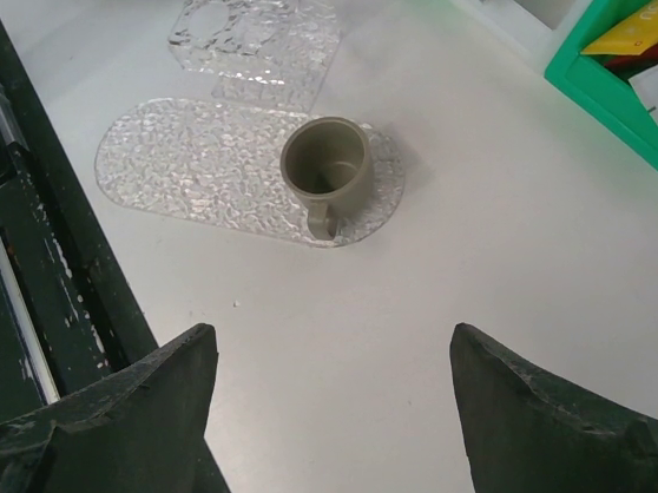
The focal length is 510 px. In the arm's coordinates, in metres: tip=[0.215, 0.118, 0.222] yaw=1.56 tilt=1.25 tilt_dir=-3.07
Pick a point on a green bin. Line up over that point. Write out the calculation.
Green bin: at (597, 90)
Where the gripper would land: (408, 406)
Offset right in the picture ~ 0.148 m
Offset up in the picture ~ 0.211 m
Picture right, in the arm's axes = (cos(yaw), sin(yaw)) = (cos(1.56), sin(1.56)) = (0.011, 1.000)
Picture up, in the arm's axes = (-sin(yaw), cos(yaw)) = (-1.000, 0.011)
Move = offset right * picture right + offset up * picture up = 0.148 * (0.011, 1.000) + 0.211 * (-1.000, 0.011) = (-0.209, 0.150) m
New position = tip + move = (0.215, 0.118) + (-0.209, 0.150) = (0.006, 0.268) m
Distance to move = sqrt((-0.209)**2 + 0.150**2) = 0.257 m
Lined up before the move (within 0.02 m)? 0.257 >= 0.02, so no
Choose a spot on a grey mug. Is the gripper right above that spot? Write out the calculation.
Grey mug: at (326, 163)
Where the gripper would land: (408, 406)
Offset right in the picture ~ -0.053 m
Offset up in the picture ~ 0.185 m
Picture right, in the arm's axes = (cos(yaw), sin(yaw)) = (cos(1.56), sin(1.56)) = (0.011, 1.000)
Picture up, in the arm's axes = (-sin(yaw), cos(yaw)) = (-1.000, 0.011)
Move = offset right * picture right + offset up * picture up = -0.053 * (0.011, 1.000) + 0.185 * (-1.000, 0.011) = (-0.186, -0.051) m
New position = tip + move = (0.215, 0.118) + (-0.186, -0.051) = (0.029, 0.067) m
Distance to move = sqrt((-0.186)**2 + (-0.051)**2) = 0.193 m
Lined up (within 0.02 m)? 0.193 >= 0.02, so no
